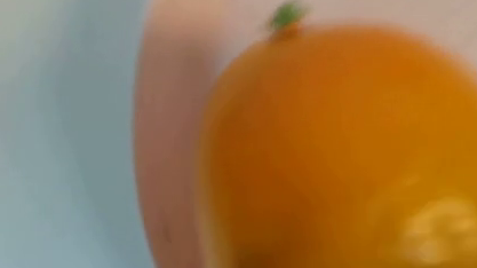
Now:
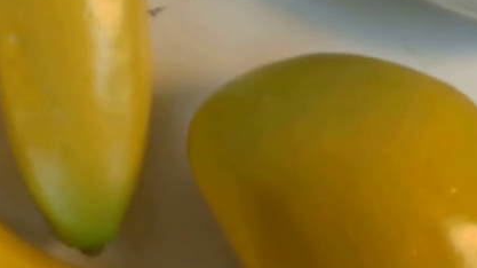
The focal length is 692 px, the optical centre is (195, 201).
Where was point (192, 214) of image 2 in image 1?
out of view
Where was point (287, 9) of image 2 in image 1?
out of view
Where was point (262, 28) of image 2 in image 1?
out of view
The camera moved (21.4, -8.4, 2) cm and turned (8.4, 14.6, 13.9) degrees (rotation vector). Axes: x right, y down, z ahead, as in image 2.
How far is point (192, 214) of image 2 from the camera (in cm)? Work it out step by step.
Match in image 1: out of view, so can't triangulate
Depth by eye: about 18.2 cm
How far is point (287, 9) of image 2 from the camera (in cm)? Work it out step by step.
Match in image 1: out of view, so can't triangulate
Depth by eye: about 18.0 cm
